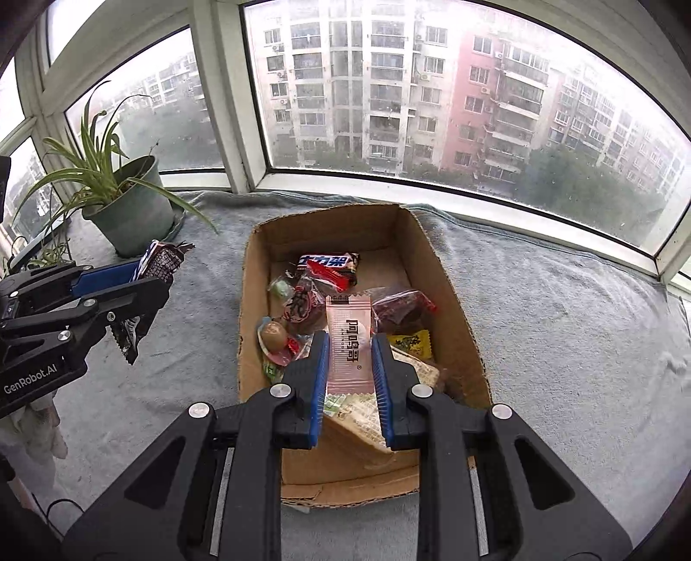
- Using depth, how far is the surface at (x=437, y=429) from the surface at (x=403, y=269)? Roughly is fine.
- 0.24 m
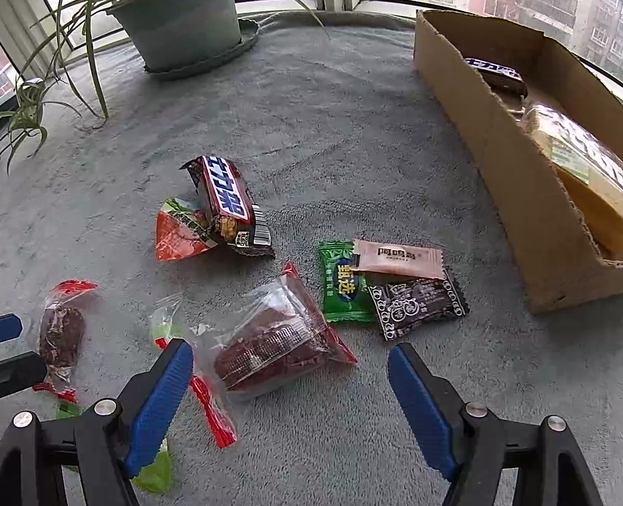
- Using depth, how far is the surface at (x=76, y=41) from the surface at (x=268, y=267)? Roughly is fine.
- 0.81 m
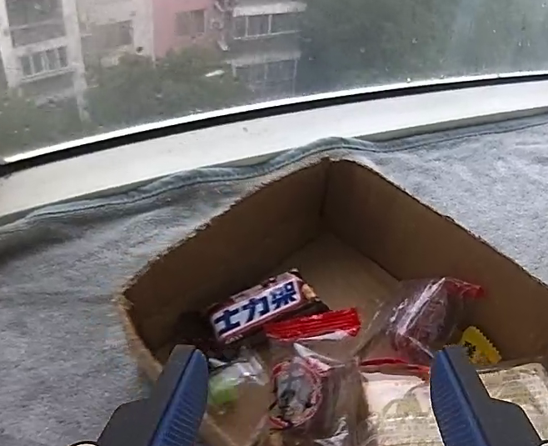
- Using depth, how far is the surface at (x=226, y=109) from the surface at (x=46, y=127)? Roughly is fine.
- 0.14 m
